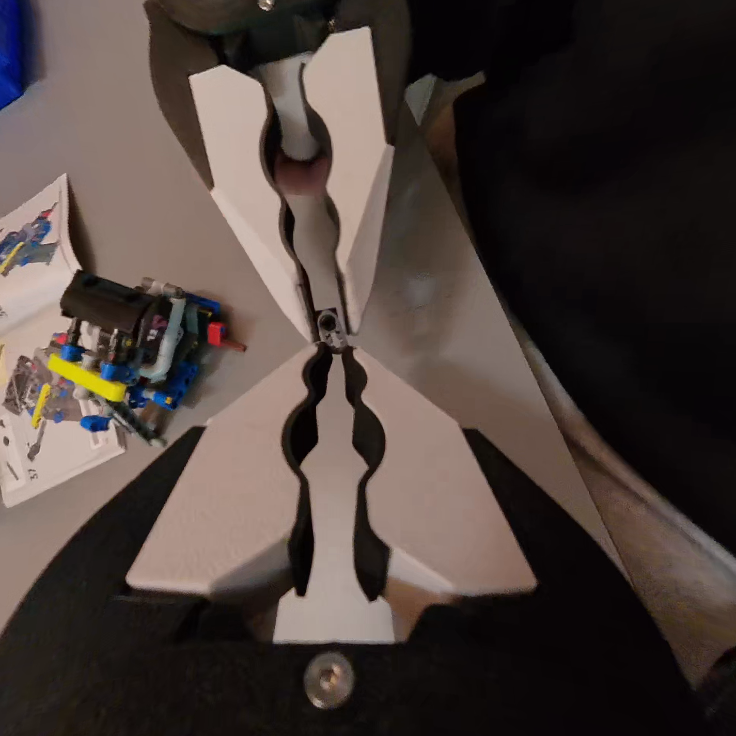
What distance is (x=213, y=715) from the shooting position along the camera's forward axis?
4.3 centimetres

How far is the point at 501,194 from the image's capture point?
0.821 feet

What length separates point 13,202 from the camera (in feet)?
1.171

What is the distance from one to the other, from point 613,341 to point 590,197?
6.9 centimetres

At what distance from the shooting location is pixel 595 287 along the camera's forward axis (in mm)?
211

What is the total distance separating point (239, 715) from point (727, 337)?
0.202 meters

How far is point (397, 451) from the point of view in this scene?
0.296 ft

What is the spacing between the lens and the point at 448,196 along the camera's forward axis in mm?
257

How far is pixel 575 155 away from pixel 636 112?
0.102ft

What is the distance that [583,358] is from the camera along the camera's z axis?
224 mm

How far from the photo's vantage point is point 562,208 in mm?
223

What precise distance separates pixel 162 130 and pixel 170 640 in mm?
389

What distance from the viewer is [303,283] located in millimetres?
146

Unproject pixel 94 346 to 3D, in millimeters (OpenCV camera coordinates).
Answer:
(-147, -11, 211)

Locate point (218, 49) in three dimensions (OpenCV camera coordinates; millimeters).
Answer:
(-55, -115, 154)

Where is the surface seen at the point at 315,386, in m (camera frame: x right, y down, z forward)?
(-0.016, 0.006, 0.122)

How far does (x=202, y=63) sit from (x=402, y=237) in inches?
5.32

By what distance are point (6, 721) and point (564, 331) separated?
0.241 meters
